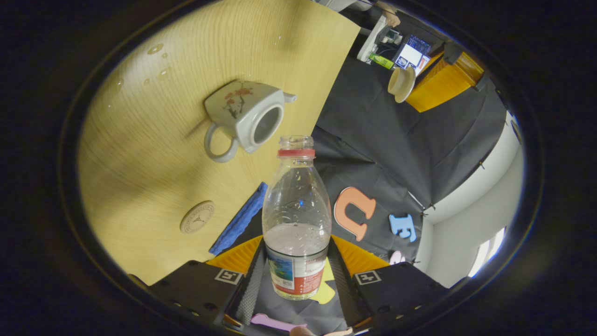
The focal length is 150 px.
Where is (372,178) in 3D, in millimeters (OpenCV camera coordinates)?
(557, 64, 1043)

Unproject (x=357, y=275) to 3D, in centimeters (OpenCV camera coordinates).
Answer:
(3.4, 7.0, 6.3)

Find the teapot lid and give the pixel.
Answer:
[401, 84]

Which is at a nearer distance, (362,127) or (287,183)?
(287,183)

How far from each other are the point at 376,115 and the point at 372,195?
2.103 feet

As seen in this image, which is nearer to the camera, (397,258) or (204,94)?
(204,94)

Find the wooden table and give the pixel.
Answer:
[140, 163]

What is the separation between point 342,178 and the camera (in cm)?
92.5

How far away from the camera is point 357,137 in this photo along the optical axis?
105.5 cm

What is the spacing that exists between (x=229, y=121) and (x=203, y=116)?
0.066 meters

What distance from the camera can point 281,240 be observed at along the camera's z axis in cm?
10.2

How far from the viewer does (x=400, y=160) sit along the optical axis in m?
1.020

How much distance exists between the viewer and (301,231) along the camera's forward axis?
10.2 centimetres

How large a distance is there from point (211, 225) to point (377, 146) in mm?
1180

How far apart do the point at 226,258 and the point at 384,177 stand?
4.232 feet

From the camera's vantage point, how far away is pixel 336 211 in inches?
31.11

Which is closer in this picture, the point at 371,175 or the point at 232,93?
the point at 232,93

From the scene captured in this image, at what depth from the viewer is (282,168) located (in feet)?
0.390

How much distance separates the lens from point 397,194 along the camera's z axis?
1093 millimetres

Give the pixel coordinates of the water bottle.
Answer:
(295, 219)

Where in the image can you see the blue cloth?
(240, 219)

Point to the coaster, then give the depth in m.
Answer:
(197, 217), 0.314 m
